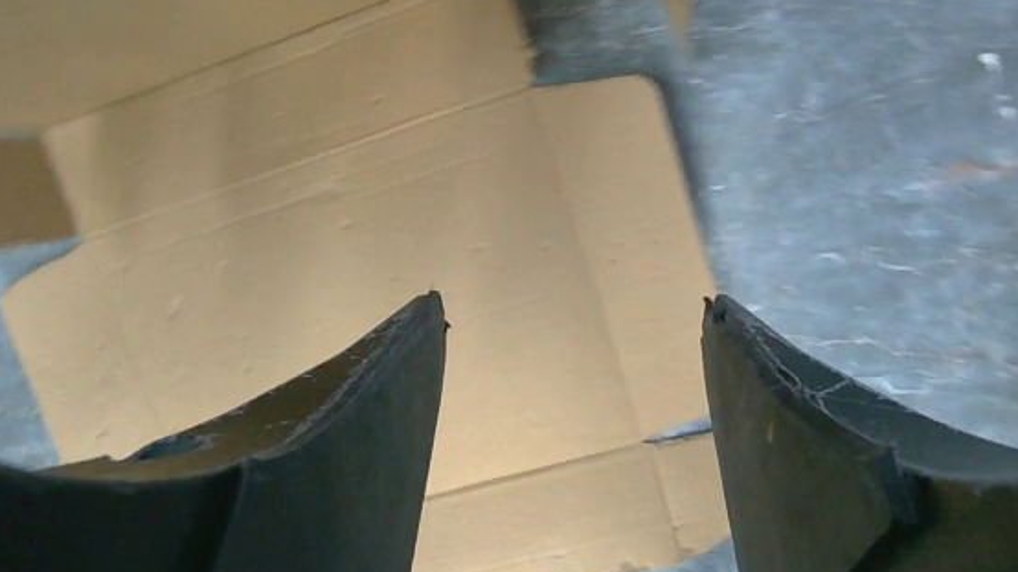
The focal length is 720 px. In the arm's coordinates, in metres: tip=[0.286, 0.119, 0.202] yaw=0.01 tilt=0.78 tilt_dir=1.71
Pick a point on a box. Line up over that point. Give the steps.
Box: at (276, 111)
Where the gripper would land: (624, 219)
Offset right in the image ≈ -0.171 m
Offset up in the image ≈ 0.051 m
Image right, in the arm's axes = (cos(yaw), sin(yaw)) = (cos(0.01), sin(0.01)) = (1.000, 0.010)
Image up, in the arm's axes = (-sin(yaw), cos(yaw)) = (-0.010, 1.000)
Move = offset right × image right + offset up × image up = -0.171 × (1.000, 0.010) + 0.051 × (-0.010, 1.000) = (-0.172, 0.049) m
New position = tip + move = (0.286, 0.119) + (-0.172, 0.049) = (0.114, 0.168) m
Distance to move = √((-0.172)² + 0.049²) = 0.179 m
Already lined up (within 0.02 m)? 0.179 ≥ 0.02, so no
